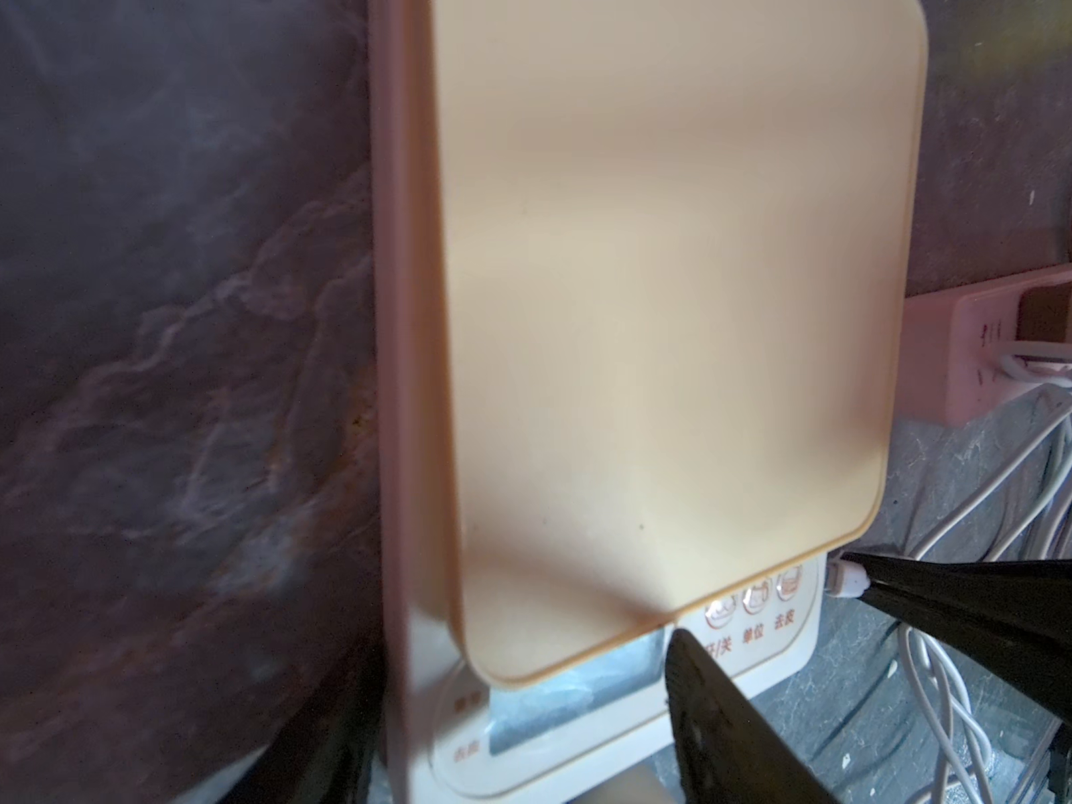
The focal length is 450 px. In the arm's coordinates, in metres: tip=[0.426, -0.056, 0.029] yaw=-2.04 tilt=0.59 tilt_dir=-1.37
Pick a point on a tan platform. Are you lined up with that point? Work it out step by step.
Tan platform: pixel (650, 313)
Spot straight below the gripper: (491, 611)
Offset right in the picture ≈ 0.017 m
Offset up in the picture ≈ 0.066 m
Picture right, in the arm's axes = (cos(yaw), sin(yaw)) = (cos(-2.04), sin(-2.04)) = (-0.452, -0.892)
Picture up, in the arm's axes = (-sin(yaw), cos(yaw)) = (0.892, -0.452)
Move = offset right × picture right + offset up × picture up = 0.017 × (-0.452, -0.892) + 0.066 × (0.892, -0.452) = (0.051, -0.045) m
Goal = tip + move = (0.426, -0.056) + (0.051, -0.045) = (0.477, -0.101) m
Length of the move = √(0.051² + (-0.045)²) = 0.068 m
Lined up (within 0.02 m)? 0.068 ≥ 0.02, so no
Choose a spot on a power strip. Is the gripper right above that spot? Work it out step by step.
Power strip: pixel (971, 347)
Spot straight below the gripper: (491, 611)
Offset right in the picture ≈ 0.175 m
Offset up in the picture ≈ 0.059 m
Picture right, in the arm's axes = (cos(yaw), sin(yaw)) = (cos(-2.04), sin(-2.04)) = (-0.452, -0.892)
Picture up, in the arm's axes = (-sin(yaw), cos(yaw)) = (0.892, -0.452)
Move = offset right × picture right + offset up × picture up = 0.175 × (-0.452, -0.892) + 0.059 × (0.892, -0.452) = (-0.026, -0.183) m
Goal = tip + move = (0.426, -0.056) + (-0.026, -0.183) = (0.400, -0.239) m
Length of the move = √((-0.026)² + (-0.183)²) = 0.185 m
Lined up (within 0.02 m)? 0.185 ≥ 0.02, so no
